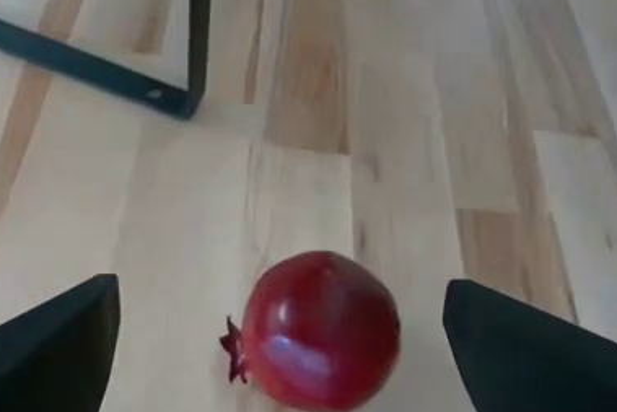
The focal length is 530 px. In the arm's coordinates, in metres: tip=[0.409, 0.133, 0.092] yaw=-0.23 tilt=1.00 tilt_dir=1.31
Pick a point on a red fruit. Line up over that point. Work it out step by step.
Red fruit: at (313, 346)
Where the gripper would land: (264, 399)
Offset right in the image ≈ 0.012 m
Offset up in the image ≈ 0.008 m
Image right, in the arm's axes = (cos(yaw), sin(yaw)) = (cos(-0.23), sin(-0.23)) = (0.974, -0.228)
Image up, in the arm's axes = (-sin(yaw), cos(yaw)) = (0.228, 0.974)
Move = offset right · image right + offset up · image up = 0.012 · (0.974, -0.228) + 0.008 · (0.228, 0.974) = (0.014, 0.005) m
New position = tip + move = (0.409, 0.133) + (0.014, 0.005) = (0.423, 0.138) m
Distance to move = √(0.014² + 0.005²) = 0.015 m
Lined up to begin with (within 0.02 m)? 0.015 < 0.02, so yes
